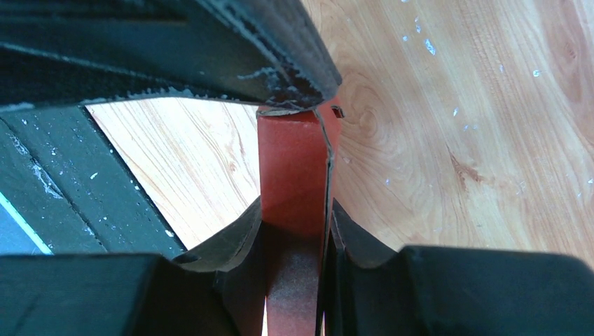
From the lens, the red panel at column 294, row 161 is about 8.8 cm away.
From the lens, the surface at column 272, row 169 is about 9.1 cm away.
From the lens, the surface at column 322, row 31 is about 16.3 cm away.
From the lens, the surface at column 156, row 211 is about 22.9 cm away.
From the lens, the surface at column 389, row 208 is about 19.1 cm away.
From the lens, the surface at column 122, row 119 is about 20.7 cm away.
